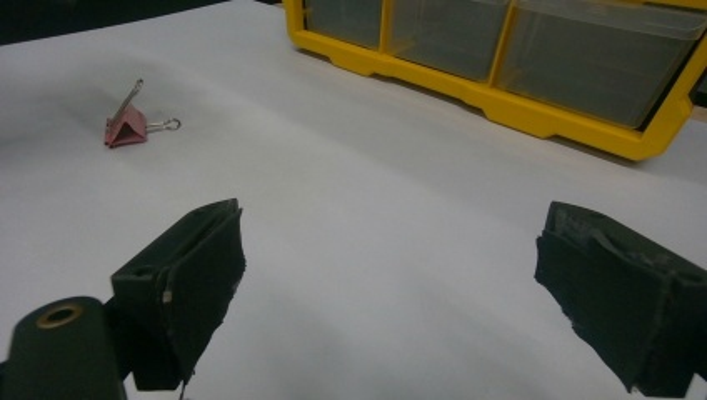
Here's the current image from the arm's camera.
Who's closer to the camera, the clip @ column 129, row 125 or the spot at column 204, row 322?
the spot at column 204, row 322

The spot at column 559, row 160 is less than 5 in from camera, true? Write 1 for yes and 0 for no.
0

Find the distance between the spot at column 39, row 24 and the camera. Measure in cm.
49.9 cm

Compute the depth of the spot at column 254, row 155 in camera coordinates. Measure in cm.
27.8 cm

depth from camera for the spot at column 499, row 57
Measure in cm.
30.3 cm

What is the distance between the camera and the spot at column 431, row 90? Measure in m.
0.368 m

